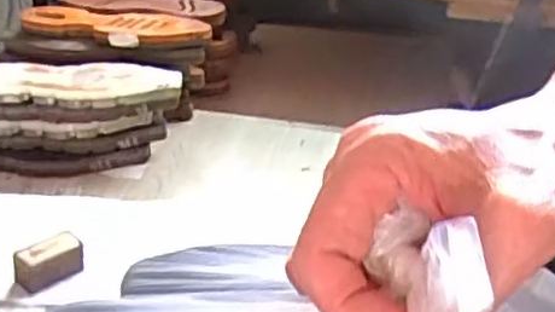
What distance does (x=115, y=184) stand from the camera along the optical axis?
40.33 inches

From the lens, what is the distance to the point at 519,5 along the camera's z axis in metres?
1.126

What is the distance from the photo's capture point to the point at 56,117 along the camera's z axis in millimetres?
991

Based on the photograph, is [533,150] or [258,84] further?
[258,84]

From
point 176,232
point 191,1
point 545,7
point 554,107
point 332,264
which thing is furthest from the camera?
point 191,1

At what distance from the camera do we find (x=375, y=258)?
27.2 centimetres

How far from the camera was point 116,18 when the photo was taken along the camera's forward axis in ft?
3.777

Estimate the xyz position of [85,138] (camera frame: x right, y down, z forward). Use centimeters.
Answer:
(-25.0, -2.3, 101.4)

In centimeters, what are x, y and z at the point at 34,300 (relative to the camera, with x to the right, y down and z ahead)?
(-24.2, 14.4, 77.3)

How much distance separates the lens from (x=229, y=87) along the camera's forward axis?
122.9cm

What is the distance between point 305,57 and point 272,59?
5.7cm

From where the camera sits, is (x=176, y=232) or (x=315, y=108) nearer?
(x=176, y=232)

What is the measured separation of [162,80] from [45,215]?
23.0 centimetres

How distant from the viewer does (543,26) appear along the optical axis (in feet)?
3.771

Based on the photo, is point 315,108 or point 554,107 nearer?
point 554,107

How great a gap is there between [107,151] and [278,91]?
13.28 inches

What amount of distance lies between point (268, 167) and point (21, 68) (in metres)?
0.350

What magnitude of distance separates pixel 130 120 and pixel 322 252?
2.597 ft

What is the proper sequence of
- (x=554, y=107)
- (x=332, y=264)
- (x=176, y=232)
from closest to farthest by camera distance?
(x=332, y=264)
(x=554, y=107)
(x=176, y=232)

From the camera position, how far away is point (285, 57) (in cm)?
130.2

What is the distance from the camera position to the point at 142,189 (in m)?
1.035

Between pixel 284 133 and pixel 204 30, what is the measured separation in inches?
7.32

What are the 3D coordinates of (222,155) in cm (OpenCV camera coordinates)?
(-7.8, -0.1, 110.9)
